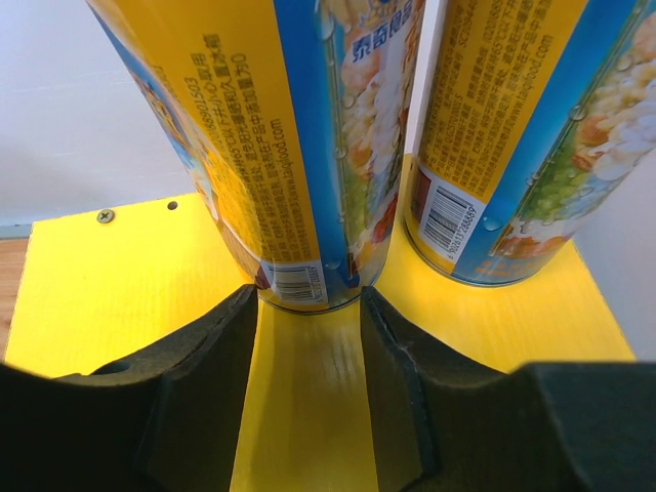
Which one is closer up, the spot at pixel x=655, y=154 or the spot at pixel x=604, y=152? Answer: The spot at pixel x=604, y=152
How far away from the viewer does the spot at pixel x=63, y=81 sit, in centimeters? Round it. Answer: 41 cm
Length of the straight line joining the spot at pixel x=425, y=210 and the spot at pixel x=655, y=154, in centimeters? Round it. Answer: 44 cm
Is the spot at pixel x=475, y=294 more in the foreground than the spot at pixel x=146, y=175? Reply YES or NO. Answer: YES
